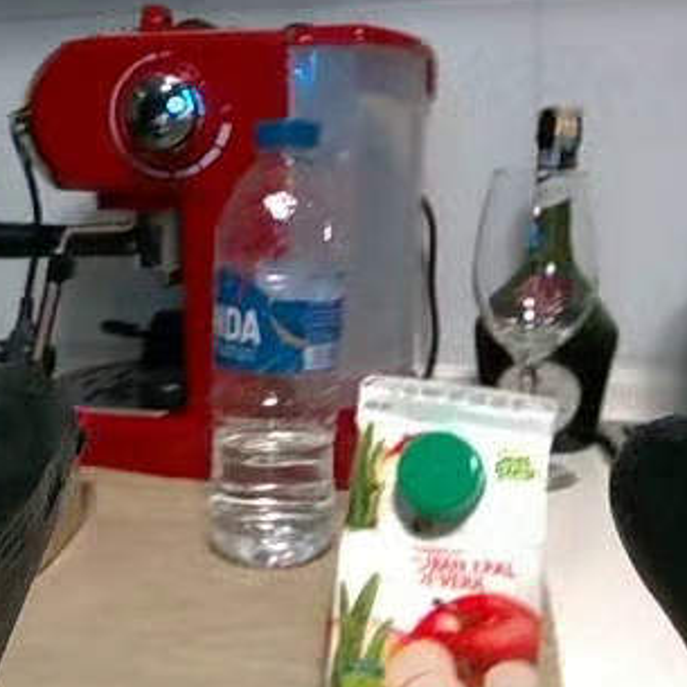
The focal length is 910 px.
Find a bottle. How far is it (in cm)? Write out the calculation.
Location: (280, 284)
Endpoints: (274, 566), (283, 120)
Size in the image = √((283 - 274)² + (566 - 120)²) = 446 px
Actual size ≈ 21.2 cm
Distance from the camera = focal length × actual size / size in the image = 910 × 21.2 / 446 = 43.3 cm
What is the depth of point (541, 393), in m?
0.606
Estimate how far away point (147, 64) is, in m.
0.535
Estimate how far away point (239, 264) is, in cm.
41.6
